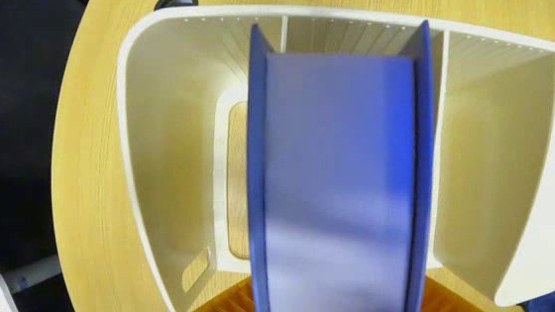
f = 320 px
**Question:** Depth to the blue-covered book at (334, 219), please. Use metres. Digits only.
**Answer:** 0.075

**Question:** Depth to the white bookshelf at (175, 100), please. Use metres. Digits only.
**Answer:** 0.216

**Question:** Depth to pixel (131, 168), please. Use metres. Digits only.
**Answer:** 0.159

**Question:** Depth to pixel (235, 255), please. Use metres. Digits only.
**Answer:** 0.330

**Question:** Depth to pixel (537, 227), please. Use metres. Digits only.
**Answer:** 0.158

